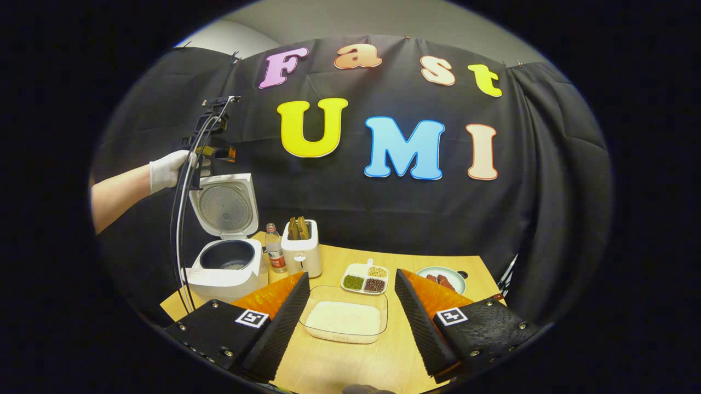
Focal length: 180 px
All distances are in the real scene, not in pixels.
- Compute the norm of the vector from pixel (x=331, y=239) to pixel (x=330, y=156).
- 451mm
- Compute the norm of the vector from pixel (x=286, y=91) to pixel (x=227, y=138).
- 441mm
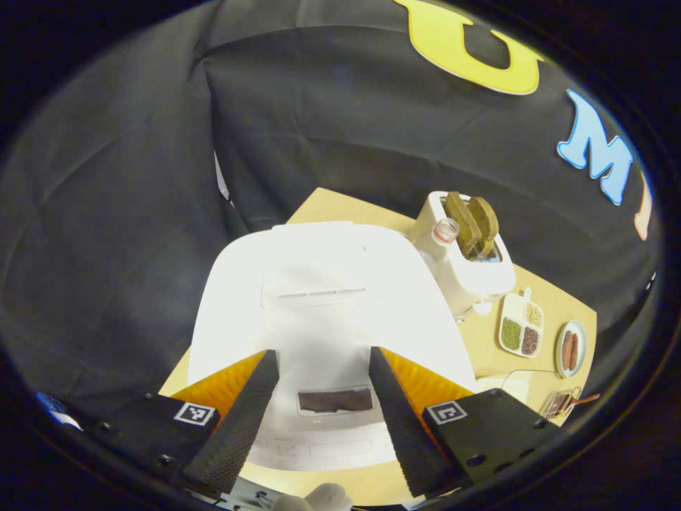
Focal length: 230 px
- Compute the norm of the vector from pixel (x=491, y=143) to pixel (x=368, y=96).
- 295mm
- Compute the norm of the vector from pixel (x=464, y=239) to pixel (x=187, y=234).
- 765mm
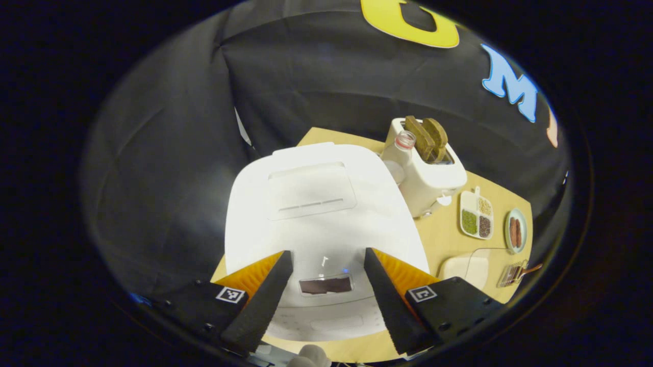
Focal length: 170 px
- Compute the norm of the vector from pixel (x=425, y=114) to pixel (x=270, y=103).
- 580mm
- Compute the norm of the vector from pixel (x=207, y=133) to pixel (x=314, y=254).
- 657mm
